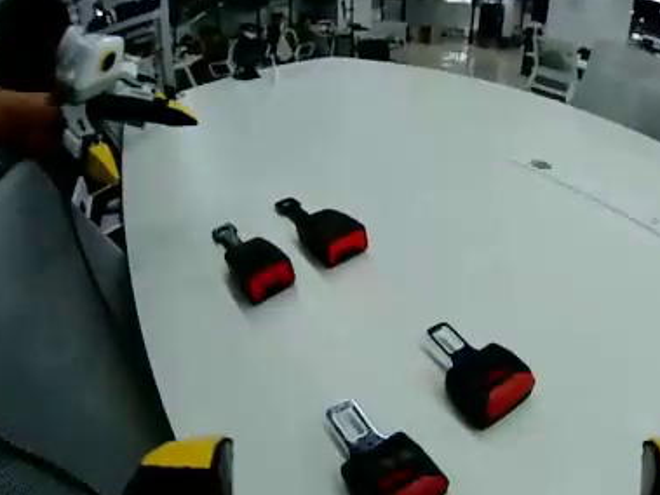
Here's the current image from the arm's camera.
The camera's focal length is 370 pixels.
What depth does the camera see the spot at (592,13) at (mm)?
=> 3450 mm
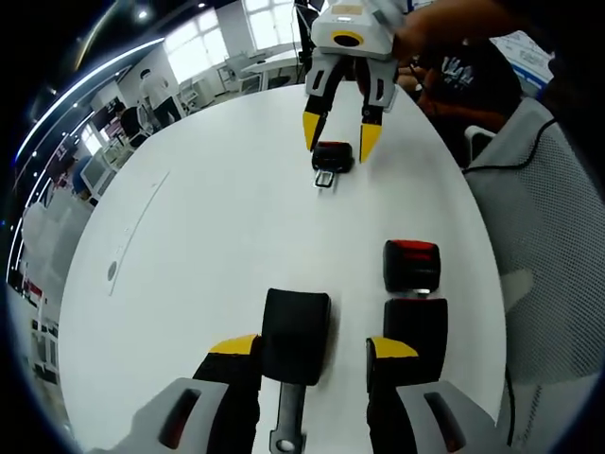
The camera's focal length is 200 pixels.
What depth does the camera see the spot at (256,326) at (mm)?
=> 166 mm
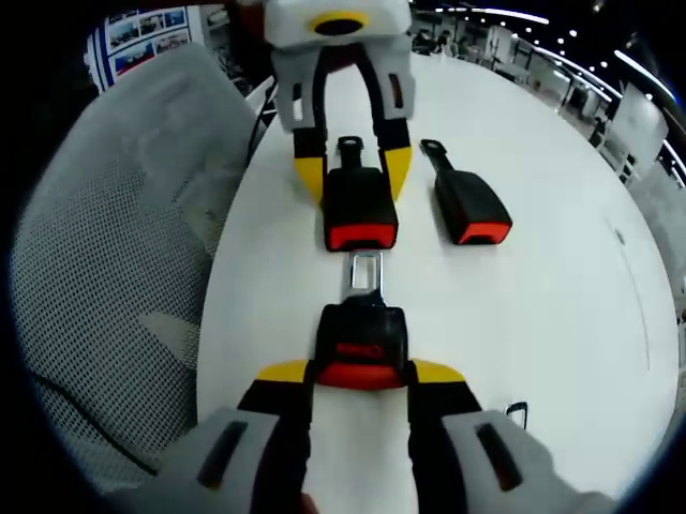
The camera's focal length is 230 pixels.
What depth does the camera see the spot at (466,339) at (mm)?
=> 130 mm
